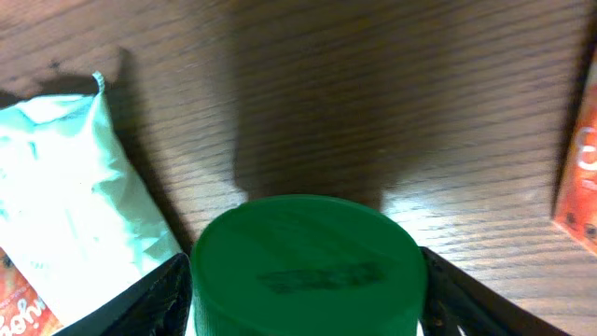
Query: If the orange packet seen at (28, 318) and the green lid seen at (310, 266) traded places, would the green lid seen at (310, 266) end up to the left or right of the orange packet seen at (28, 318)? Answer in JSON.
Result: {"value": "left"}
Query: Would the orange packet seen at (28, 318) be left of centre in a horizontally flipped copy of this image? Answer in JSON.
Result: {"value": "no"}
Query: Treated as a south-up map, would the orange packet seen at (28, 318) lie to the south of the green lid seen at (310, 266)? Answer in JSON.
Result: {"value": "no"}
